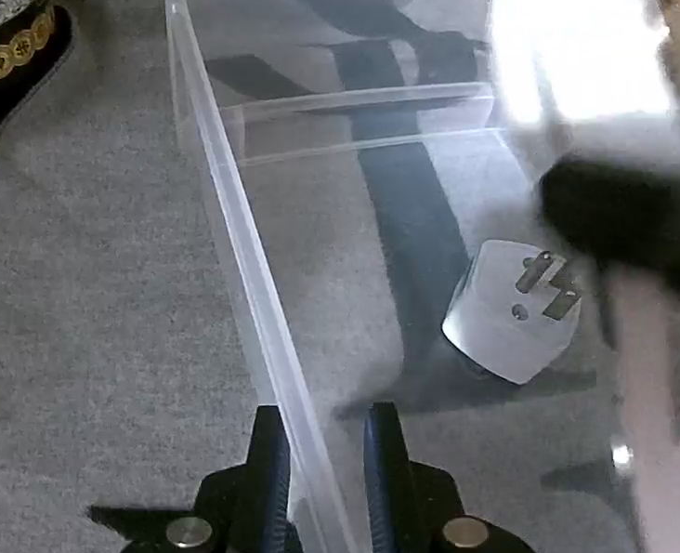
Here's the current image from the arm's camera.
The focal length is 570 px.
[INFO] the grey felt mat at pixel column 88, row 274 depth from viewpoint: 187 mm
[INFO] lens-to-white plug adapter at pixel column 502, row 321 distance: 163 mm
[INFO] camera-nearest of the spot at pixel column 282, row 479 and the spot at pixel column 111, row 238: the spot at pixel column 282, row 479
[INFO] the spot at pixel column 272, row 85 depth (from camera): 207 mm
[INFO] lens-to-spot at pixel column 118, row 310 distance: 182 mm
